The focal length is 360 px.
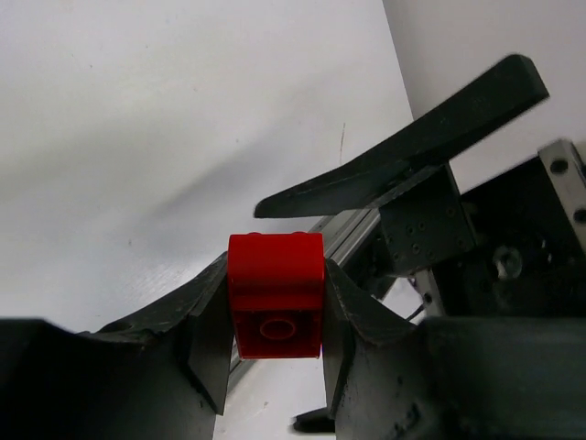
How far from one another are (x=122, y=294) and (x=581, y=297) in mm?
283

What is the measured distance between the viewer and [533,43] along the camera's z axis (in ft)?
1.76

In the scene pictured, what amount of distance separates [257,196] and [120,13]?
0.20m

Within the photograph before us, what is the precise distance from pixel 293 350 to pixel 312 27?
433mm

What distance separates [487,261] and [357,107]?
1.338 feet

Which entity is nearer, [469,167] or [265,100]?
[265,100]

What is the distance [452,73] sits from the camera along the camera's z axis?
62.6 cm

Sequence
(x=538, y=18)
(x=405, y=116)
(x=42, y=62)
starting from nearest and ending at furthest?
(x=42, y=62) < (x=538, y=18) < (x=405, y=116)

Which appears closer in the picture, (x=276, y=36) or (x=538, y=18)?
(x=276, y=36)

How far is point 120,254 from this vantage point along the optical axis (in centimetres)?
27.8

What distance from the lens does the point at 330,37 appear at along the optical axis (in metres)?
0.48

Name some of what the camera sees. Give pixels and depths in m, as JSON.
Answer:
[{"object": "red lego", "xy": [276, 316], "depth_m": 0.128}]

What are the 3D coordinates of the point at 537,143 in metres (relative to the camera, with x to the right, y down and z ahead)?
(0.415, -0.135, 0.603)

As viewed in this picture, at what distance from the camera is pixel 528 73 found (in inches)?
4.99

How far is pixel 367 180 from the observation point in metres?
0.16

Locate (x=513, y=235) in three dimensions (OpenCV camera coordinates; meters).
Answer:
(0.097, 0.005, 0.157)

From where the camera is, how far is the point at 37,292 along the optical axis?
0.783 feet

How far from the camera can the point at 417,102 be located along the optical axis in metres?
0.69
